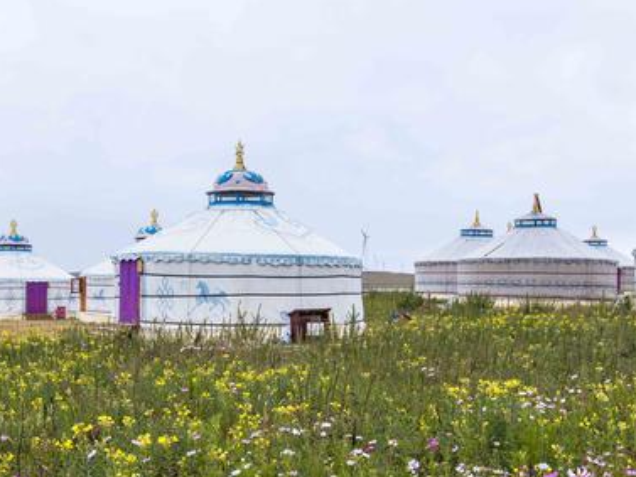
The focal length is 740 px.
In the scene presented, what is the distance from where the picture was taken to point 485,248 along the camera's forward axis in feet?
122

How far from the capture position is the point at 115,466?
454cm

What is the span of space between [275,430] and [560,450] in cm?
222

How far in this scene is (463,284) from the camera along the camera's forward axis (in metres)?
37.2

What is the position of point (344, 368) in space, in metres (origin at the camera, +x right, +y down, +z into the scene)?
(0.35, 1.69, 9.60)

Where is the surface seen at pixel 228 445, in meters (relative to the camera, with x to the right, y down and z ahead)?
(-0.65, 1.50, 5.30)

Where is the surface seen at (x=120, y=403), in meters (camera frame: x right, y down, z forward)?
(-1.90, 1.59, 7.07)

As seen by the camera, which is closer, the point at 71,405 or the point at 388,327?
the point at 71,405

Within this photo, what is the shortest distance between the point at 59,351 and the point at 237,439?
7187mm

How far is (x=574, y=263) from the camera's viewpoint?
33258mm

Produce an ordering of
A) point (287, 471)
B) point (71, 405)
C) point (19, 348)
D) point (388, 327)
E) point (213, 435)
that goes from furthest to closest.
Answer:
point (388, 327), point (19, 348), point (71, 405), point (213, 435), point (287, 471)

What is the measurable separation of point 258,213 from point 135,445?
13806 millimetres

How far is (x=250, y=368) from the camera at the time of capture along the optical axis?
933cm

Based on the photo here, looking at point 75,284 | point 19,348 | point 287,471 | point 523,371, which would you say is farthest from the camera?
point 75,284

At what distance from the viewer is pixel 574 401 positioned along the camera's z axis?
23.5ft

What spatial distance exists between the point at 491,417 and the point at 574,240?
1207 inches

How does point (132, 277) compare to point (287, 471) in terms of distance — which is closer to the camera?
point (287, 471)

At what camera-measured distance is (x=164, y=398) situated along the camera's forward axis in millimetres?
7761

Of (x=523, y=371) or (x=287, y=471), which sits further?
(x=523, y=371)

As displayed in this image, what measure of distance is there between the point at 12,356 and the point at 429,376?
641cm

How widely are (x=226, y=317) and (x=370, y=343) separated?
5097 mm

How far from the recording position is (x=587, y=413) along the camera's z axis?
269 inches

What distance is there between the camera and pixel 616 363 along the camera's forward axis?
1041cm
